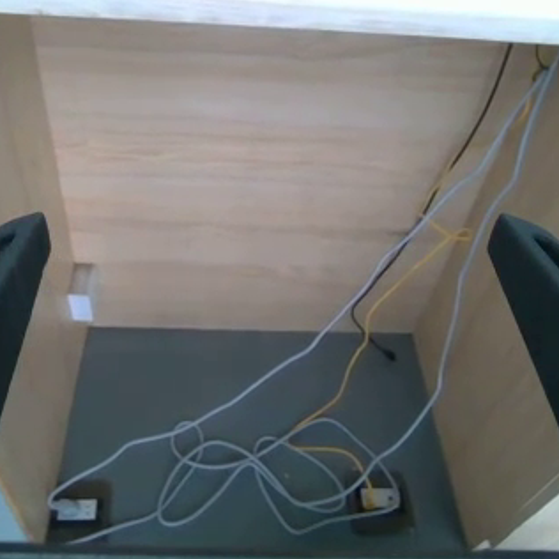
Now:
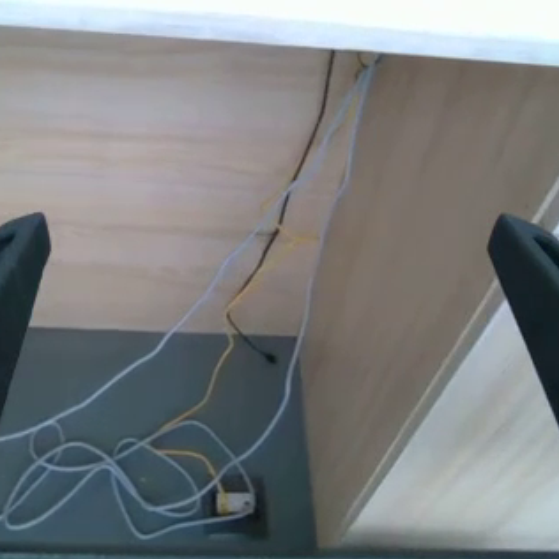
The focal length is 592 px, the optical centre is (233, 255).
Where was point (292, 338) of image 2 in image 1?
[408, 335]
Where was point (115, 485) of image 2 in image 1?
[261, 482]
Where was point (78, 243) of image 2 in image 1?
[218, 244]
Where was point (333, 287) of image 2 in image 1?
[480, 283]
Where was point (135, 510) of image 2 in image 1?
[284, 506]
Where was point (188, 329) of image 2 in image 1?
[306, 328]
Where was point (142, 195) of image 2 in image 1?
[289, 196]
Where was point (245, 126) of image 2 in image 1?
[405, 126]
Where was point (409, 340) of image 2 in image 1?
out of view
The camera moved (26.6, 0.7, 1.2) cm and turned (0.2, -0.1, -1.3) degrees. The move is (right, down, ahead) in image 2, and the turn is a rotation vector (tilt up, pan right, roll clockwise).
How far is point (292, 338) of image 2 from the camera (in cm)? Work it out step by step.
Same point in image 1: (408, 335)
Lens distortion: small
Without the rotation = (408, 335) rotated by (-0.2, 0.1, 1.3) degrees = (407, 341)
Shift in x = 407 - 292 = 115 px
Pixels from centre = 407 - 233 = 174 px
Depth = (focal length * move right - pixels from centre * move ahead) / shift = (592 * 26.6 - 174 * 1.2) / 115 = (15747.2 - 208.8) / 115 = 15538.4 / 115 = 135.1 cm
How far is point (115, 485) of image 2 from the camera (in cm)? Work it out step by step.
Same point in image 1: (261, 482)
Lens distortion: small
Without the rotation = (261, 482) rotated by (-0.2, 0.1, 1.3) degrees = (257, 485)
Shift in x = 257 - 115 = 142 px
Pixels from centre = 257 - 233 = 24 px
Depth = (focal length * move right - pixels from centre * move ahead) / shift = (592 * 26.6 - 24 * 1.2) / 142 = (15747.2 - 28.8) / 142 = 15718.4 / 142 = 110.7 cm
